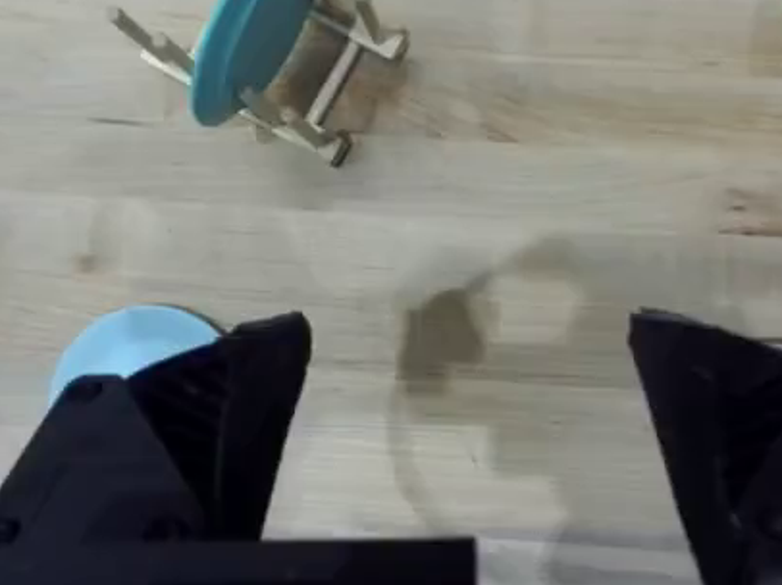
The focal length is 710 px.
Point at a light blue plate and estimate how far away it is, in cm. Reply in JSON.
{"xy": [141, 335], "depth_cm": 40.2}
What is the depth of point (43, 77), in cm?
41.5
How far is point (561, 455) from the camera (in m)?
0.396
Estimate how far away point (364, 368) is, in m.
0.402
